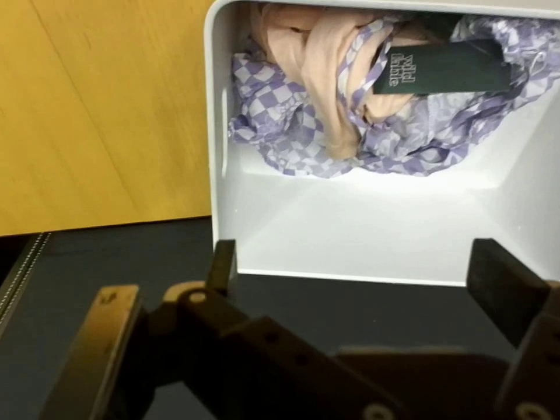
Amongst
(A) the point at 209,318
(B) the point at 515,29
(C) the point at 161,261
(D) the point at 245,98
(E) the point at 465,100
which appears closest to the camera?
(A) the point at 209,318

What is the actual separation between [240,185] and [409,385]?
48.6cm

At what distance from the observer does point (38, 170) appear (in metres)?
0.59

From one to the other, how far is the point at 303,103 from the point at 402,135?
0.10 metres

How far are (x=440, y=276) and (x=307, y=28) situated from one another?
324 mm

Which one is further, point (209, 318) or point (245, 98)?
point (245, 98)

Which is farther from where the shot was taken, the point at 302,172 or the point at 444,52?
the point at 302,172

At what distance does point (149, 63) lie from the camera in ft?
1.57

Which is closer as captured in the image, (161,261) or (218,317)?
(218,317)

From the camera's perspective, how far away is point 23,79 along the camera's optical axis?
1.632 ft

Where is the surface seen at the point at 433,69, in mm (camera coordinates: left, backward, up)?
(-116, -324, 106)

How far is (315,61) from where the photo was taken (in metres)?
0.33

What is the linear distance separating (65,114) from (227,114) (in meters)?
0.24

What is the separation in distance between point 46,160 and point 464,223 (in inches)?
22.15

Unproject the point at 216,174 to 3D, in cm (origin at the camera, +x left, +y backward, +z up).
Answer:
(5.7, -38.3, 3.2)

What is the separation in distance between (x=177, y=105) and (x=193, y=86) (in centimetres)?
3.5

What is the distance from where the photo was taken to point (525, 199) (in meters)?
0.54

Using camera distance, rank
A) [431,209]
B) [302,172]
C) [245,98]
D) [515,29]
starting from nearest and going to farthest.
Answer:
[515,29] < [245,98] < [302,172] < [431,209]

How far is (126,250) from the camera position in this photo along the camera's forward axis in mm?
658

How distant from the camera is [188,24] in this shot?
448 millimetres

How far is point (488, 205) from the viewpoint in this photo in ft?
1.90

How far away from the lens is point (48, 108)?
523 millimetres

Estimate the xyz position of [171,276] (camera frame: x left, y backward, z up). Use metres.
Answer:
(0.157, -0.617, -0.096)
